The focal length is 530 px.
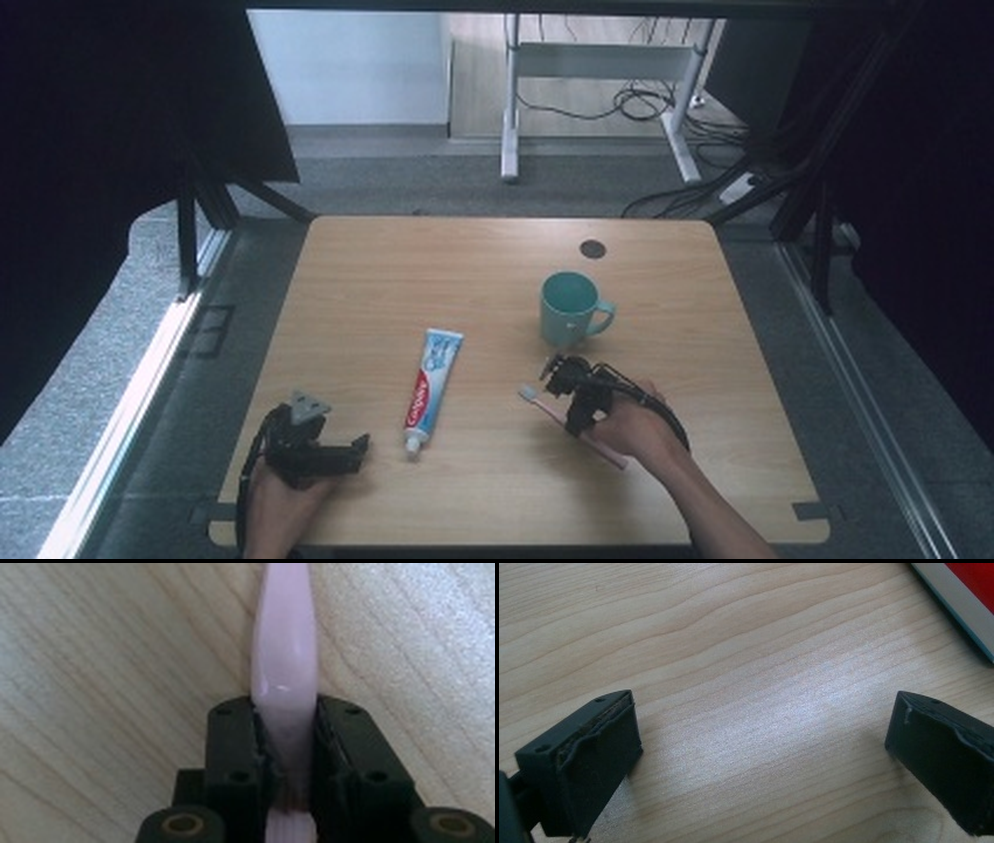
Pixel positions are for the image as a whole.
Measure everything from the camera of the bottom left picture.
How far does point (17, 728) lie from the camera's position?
11.2cm

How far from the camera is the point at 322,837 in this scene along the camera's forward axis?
0.085m

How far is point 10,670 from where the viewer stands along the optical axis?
109 mm

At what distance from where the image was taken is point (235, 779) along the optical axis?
0.073 meters

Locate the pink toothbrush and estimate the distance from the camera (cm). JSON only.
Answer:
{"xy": [283, 624], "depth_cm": 8.6}

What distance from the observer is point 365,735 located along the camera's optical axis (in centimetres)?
8.0

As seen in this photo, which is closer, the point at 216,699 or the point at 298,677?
the point at 298,677

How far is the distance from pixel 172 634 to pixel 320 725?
0.038 m

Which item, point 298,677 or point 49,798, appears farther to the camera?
point 49,798

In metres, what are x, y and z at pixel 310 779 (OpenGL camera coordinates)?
(0.011, -0.013, -0.091)

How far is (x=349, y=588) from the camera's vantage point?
0.340 ft

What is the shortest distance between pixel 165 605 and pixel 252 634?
0.019 m

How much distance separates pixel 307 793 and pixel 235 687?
1.12 inches

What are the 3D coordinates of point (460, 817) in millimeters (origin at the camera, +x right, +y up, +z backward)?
(29, -15, -71)

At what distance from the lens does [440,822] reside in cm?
7.1

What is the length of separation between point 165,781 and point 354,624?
5.2cm

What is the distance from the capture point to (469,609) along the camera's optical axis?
104 mm
